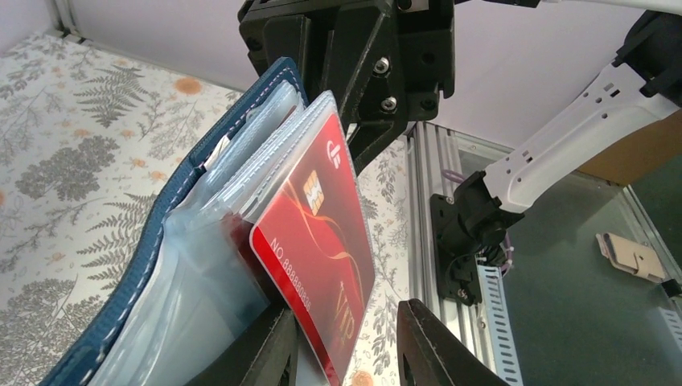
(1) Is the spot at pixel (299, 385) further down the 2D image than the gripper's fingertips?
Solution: Yes.
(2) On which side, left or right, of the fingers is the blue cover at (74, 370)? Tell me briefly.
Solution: To grasp the blue cover at (74, 370), the jaws have to slide left.
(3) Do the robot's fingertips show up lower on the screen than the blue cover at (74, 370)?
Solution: No.
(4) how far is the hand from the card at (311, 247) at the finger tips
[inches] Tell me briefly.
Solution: The separation between the fingertips and the card at (311, 247) measures 0.9 in.
